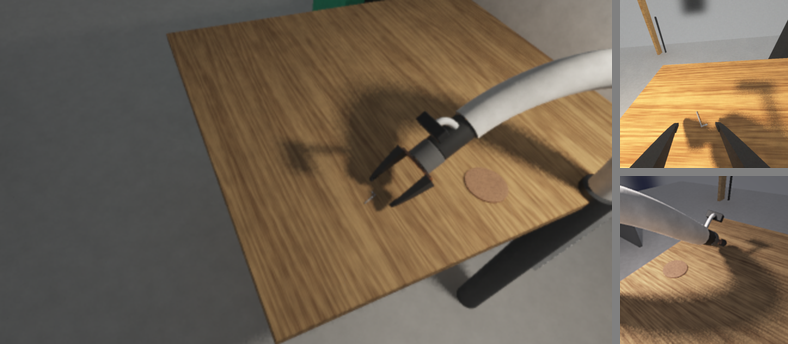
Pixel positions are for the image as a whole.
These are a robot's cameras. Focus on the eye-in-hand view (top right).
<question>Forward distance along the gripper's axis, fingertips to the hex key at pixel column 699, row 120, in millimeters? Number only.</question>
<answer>19</answer>
